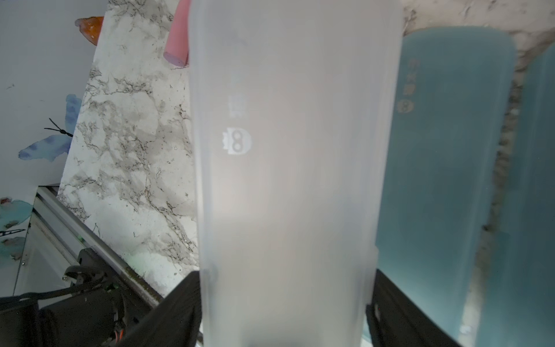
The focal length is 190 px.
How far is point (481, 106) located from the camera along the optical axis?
139 mm

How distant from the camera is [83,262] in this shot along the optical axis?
28.9 cm

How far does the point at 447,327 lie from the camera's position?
0.447 ft

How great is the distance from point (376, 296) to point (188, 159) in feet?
0.758

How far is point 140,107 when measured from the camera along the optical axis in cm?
28.7

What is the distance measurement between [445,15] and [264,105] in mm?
185

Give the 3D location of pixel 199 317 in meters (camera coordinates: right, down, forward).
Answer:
(-0.037, 0.063, 0.090)

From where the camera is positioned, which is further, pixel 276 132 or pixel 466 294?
pixel 466 294

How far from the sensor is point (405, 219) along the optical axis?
0.152 metres

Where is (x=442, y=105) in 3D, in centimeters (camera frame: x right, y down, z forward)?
(12.5, -4.7, 14.8)

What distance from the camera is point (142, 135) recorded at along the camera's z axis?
280 millimetres

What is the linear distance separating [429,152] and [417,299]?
10.3 cm

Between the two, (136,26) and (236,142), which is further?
(136,26)

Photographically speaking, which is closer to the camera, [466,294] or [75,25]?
[466,294]

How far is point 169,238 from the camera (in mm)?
246

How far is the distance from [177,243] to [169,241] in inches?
0.56

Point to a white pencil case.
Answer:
(288, 165)

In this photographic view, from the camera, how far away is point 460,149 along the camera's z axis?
0.142 m
